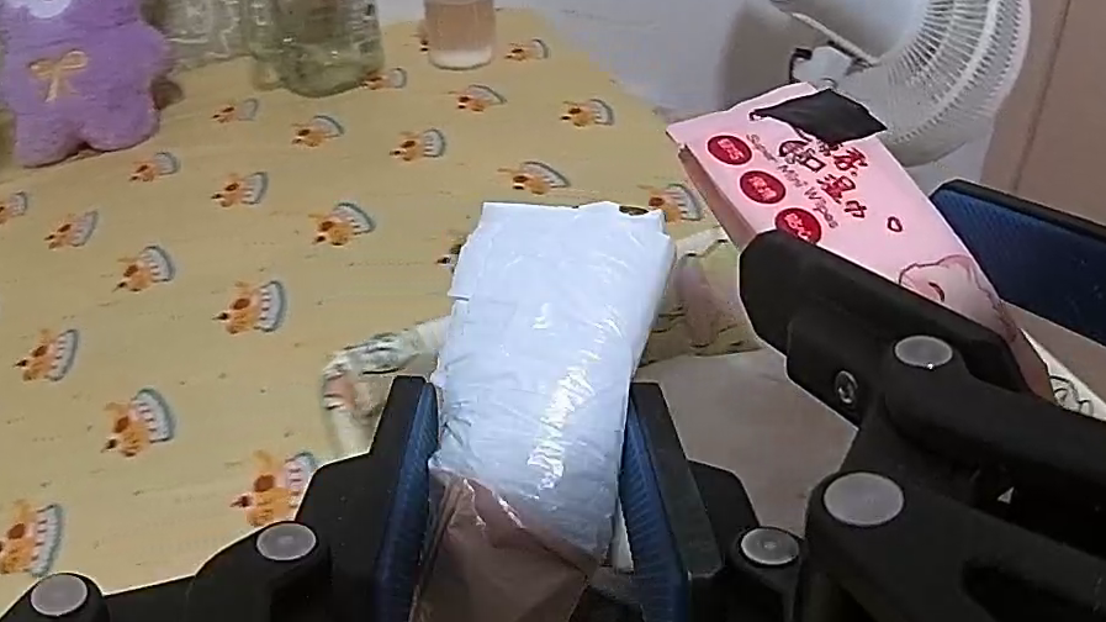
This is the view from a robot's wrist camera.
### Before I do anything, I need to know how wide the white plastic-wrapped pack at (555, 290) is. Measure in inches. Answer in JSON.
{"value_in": 1.1}

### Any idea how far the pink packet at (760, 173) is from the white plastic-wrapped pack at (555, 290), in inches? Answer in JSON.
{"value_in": 1.8}

